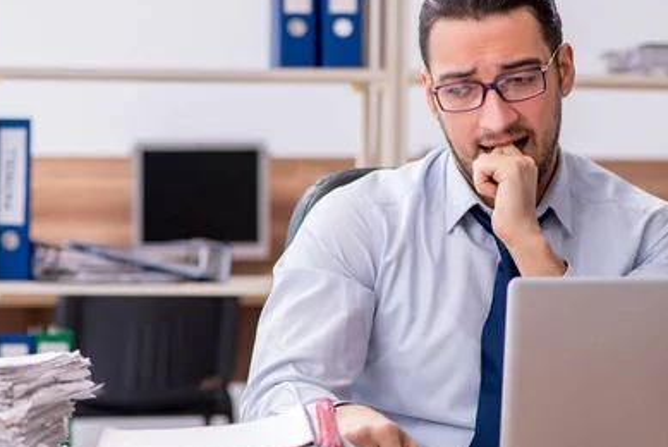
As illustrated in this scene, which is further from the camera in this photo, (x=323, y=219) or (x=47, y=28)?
(x=47, y=28)

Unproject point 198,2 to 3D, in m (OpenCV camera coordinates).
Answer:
(-0.56, -0.91, 5.60)

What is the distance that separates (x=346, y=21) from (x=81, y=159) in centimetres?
216

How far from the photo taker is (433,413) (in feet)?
6.21

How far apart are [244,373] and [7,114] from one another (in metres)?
1.46

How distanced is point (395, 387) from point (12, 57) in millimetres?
3944

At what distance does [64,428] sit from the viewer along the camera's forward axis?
4.72 feet

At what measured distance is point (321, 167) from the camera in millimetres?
5068

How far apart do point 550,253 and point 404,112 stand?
4.05ft

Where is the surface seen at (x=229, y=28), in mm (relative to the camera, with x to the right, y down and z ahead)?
(-435, -810, 5641)

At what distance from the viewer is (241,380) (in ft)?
16.5

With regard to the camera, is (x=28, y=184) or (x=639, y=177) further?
(x=639, y=177)

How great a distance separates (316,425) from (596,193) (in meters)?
0.92

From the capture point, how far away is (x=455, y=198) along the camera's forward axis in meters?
2.01

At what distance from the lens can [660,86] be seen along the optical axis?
3.14 m

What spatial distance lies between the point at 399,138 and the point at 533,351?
1756 millimetres

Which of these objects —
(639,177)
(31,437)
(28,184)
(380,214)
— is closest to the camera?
(31,437)

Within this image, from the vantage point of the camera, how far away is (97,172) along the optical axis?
4.96 m

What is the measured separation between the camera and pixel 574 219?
2039mm

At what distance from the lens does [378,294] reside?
6.43 feet

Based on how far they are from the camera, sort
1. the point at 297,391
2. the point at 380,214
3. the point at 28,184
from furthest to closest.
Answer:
1. the point at 28,184
2. the point at 380,214
3. the point at 297,391

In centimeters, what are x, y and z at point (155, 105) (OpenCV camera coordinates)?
(-73, -48, 556)
